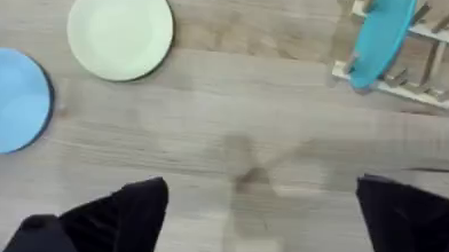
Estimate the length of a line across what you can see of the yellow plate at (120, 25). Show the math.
Real size ≈ 11.6 cm
Edge pixels: (67, 28), (173, 28)
Apparent size = 173 - 67 = 106 px
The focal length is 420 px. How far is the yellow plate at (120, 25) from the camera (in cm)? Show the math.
Distance from the camera = focal length · real size / apparent size = 420 · 11.6 / 106 = 46.0 cm
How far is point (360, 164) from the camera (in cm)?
44.7
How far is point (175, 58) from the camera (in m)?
0.457
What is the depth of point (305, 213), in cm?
44.7
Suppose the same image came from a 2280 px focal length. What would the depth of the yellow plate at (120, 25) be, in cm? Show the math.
Distance from the camera = focal length · real size / apparent size = 2280 · 11.6 / 106 = 249.5 cm
